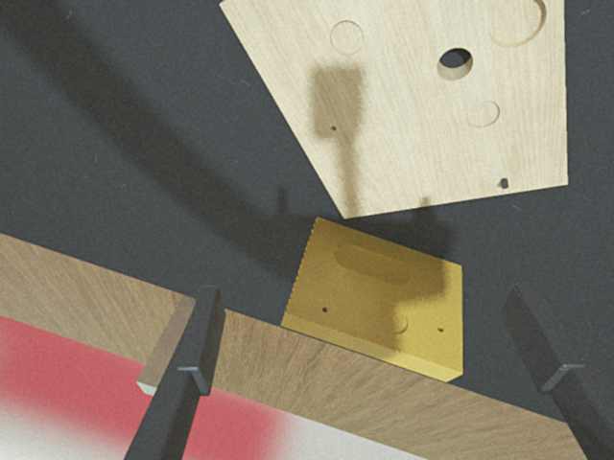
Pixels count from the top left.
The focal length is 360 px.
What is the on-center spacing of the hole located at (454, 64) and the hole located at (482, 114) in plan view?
39 mm
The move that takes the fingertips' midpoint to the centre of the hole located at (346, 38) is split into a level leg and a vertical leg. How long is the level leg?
46 mm
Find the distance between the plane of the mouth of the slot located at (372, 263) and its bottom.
5 mm
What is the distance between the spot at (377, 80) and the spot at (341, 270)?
174 mm
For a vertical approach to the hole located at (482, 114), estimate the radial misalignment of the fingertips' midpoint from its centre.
54 mm
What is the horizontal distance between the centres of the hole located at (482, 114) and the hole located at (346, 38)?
99 mm
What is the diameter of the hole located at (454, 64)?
20 mm
